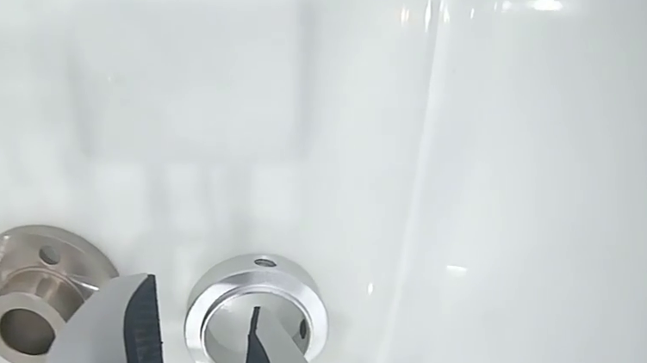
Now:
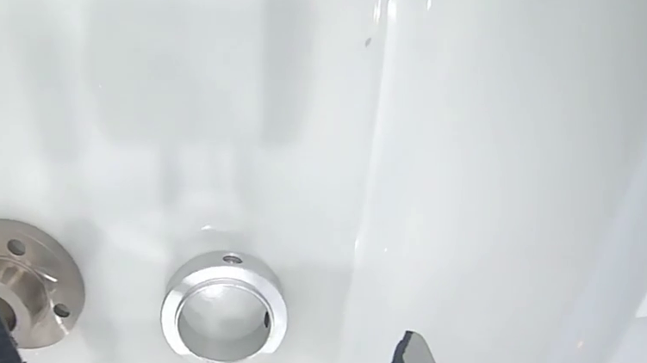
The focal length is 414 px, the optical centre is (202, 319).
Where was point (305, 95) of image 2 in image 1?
[344, 80]
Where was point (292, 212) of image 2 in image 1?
[330, 209]
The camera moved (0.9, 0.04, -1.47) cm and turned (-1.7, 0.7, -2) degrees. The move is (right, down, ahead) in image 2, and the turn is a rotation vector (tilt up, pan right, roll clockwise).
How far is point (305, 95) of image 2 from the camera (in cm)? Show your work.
In image 1: (344, 80)
Lens distortion: too large to triangulate
Depth by eye ≈ 12.9 cm
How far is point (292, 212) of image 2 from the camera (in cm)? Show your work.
In image 1: (330, 209)
Lens distortion: small
Corrected for the turn = (330, 209) rotated by (1.7, -0.7, 2) degrees = (329, 201)
Shift in x = 329 − 292 = 37 px
Pixels from centre = 329 − 202 = 127 px
Depth = (focal length × move right − pixels from centre × move ahead) ÷ shift = (414 × 0.9 − 127 × (-1.47)) ÷ 37 = (372.6 − (-186.69)) ÷ 37 = 559.29 ÷ 37 = 15.1 cm
